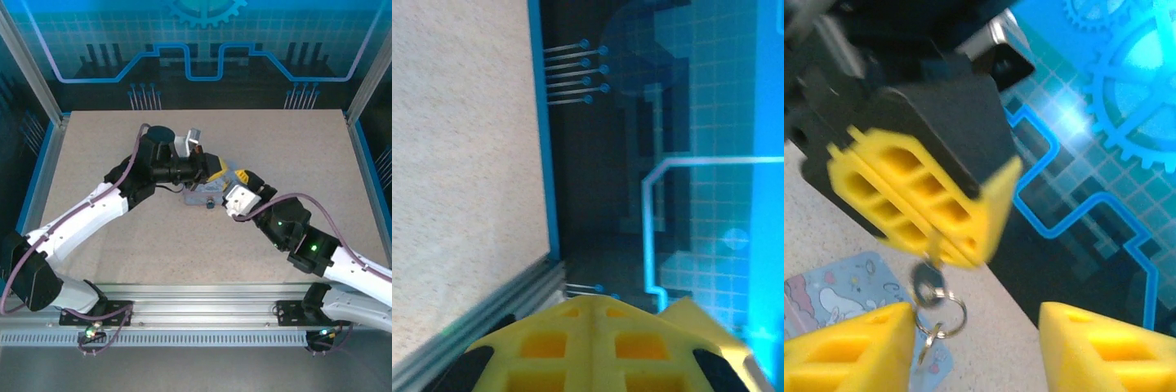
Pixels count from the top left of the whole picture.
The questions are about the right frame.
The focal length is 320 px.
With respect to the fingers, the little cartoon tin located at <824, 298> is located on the left.
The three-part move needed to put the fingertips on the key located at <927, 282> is 15 millimeters to the left, 9 millimeters up and 5 millimeters forward.
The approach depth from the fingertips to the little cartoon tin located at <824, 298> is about 176 millimeters.
